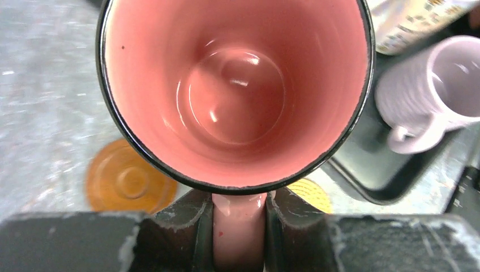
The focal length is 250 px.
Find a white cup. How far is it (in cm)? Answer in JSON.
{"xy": [427, 90], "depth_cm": 24.7}
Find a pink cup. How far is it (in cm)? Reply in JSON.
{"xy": [235, 77], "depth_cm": 14.4}
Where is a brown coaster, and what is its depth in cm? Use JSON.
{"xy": [129, 186], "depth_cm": 29.5}
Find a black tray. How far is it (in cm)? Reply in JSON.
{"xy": [382, 172], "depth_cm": 31.8}
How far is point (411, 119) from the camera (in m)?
0.277
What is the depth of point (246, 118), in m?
0.147
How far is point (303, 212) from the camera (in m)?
0.076
